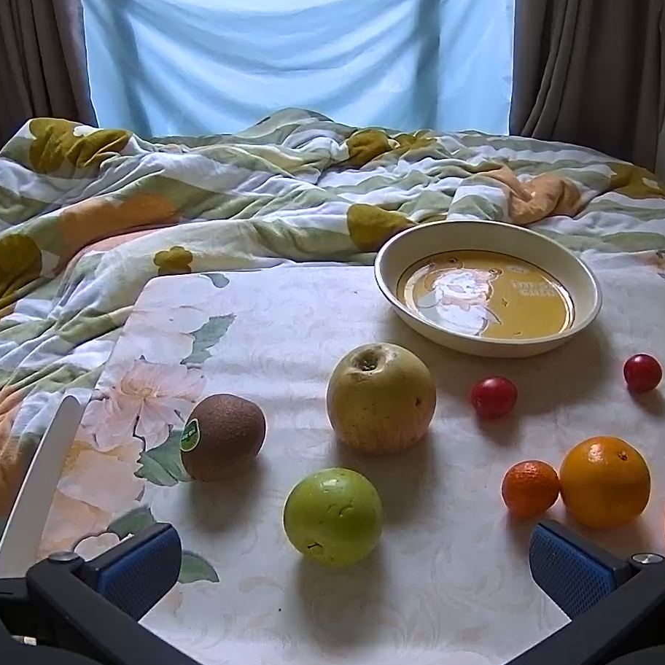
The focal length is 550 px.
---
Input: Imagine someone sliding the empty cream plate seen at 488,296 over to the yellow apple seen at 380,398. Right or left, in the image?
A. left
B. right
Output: A
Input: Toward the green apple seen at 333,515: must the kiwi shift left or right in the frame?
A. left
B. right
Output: B
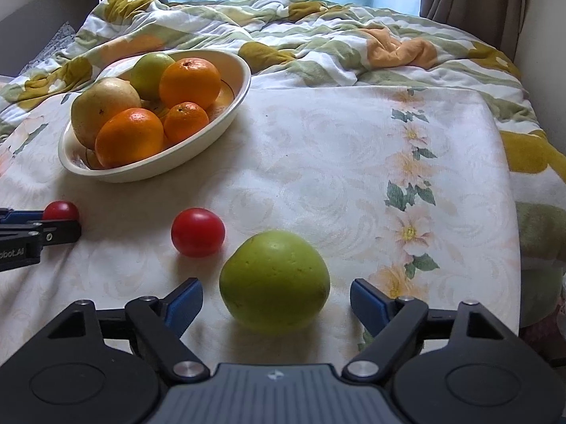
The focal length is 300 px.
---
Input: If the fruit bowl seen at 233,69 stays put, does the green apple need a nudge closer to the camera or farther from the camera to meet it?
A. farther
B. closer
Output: A
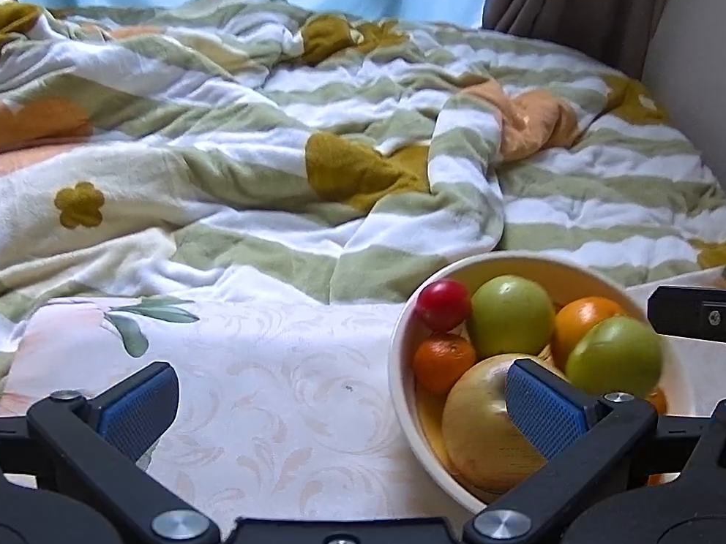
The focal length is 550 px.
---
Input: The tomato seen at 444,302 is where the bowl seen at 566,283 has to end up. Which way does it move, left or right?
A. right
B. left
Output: B
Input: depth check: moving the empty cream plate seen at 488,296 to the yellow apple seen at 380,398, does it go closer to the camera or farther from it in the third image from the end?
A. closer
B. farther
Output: A
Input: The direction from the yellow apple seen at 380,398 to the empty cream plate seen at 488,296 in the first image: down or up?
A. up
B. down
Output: A
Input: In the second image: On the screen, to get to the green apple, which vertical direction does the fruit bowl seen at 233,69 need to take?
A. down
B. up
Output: A
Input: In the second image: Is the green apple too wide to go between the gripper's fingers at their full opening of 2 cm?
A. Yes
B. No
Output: A
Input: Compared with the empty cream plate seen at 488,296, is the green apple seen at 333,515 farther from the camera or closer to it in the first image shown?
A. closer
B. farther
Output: A
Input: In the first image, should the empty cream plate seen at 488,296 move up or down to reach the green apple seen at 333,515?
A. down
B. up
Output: A
